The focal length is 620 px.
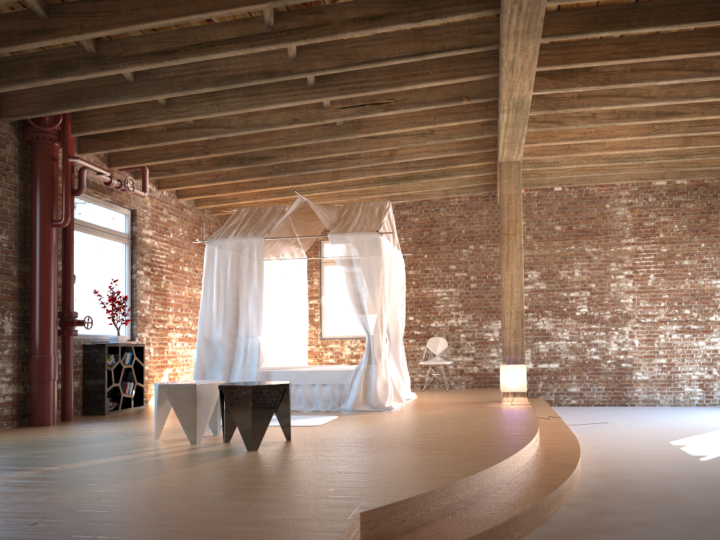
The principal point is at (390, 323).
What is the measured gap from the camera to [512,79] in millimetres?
5524

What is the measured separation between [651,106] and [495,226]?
360 cm

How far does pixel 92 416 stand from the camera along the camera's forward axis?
7.19 meters

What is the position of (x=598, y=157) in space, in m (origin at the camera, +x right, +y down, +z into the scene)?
(3.07, -2.46, 9.21)

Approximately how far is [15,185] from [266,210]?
3.01m

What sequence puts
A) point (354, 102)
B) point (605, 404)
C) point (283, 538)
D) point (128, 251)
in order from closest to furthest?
point (283, 538) → point (354, 102) → point (128, 251) → point (605, 404)

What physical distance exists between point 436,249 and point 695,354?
459 centimetres

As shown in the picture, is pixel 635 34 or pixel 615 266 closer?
pixel 635 34

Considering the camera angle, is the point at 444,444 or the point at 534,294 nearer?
the point at 444,444

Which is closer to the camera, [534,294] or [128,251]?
[128,251]

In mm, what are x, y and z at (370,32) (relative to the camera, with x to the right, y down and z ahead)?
(-178, -2363, 5036)

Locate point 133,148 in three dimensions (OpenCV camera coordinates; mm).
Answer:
(-3029, -2056, 7288)

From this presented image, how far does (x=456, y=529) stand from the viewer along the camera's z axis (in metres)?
3.12

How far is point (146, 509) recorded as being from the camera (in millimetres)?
2986

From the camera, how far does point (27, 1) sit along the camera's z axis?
15.0 ft

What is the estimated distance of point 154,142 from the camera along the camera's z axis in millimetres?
7184

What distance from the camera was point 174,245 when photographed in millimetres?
9526

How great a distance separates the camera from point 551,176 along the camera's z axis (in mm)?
9886

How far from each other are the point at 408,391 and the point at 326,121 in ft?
12.2

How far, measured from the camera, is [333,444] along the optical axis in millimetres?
4846

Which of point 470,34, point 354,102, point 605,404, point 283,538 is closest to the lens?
point 283,538

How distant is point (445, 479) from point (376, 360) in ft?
12.7

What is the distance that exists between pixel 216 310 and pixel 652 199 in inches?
284
